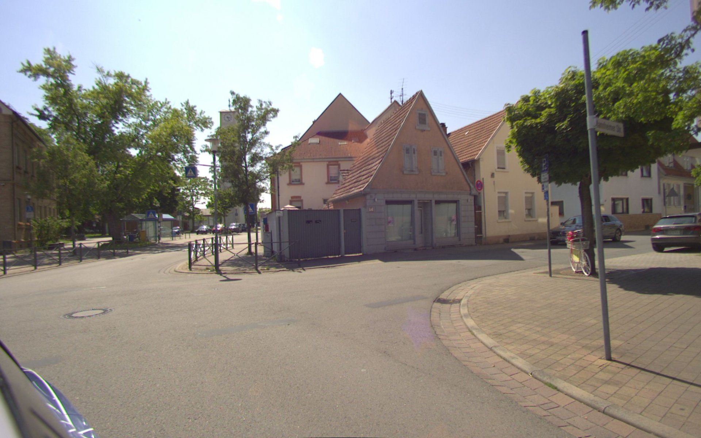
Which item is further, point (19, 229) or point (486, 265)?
point (19, 229)

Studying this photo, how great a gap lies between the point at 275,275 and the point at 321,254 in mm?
4111

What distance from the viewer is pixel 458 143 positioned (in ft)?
79.4

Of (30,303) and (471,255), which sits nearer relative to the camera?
(30,303)

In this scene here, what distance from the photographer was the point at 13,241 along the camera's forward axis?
2600 cm

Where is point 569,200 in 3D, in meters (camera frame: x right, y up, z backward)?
(17.48, 1.31, -28.38)

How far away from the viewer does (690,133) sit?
5359 mm

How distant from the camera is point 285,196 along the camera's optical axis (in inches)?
1317

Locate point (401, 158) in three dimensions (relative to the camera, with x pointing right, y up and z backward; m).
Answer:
(2.67, 2.68, -17.12)

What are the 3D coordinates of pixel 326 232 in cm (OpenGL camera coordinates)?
(-78, -59, -1523)

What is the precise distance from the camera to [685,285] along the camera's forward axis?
693cm

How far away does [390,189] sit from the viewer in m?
16.7

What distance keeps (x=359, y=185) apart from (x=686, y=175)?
32878 millimetres

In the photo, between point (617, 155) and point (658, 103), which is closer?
point (658, 103)

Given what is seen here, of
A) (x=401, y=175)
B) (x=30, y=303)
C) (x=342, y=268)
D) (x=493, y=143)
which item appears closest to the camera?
(x=30, y=303)

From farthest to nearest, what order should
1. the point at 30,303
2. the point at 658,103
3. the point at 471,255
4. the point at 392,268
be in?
the point at 471,255 > the point at 392,268 > the point at 30,303 > the point at 658,103

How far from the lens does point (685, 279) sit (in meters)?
7.40

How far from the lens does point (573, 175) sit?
9.76 metres

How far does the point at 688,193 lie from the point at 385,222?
37.6m

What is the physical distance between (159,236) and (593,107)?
4801 cm

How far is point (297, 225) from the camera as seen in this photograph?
1458 cm

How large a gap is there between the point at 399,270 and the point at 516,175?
13.4m

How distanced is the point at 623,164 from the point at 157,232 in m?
40.4
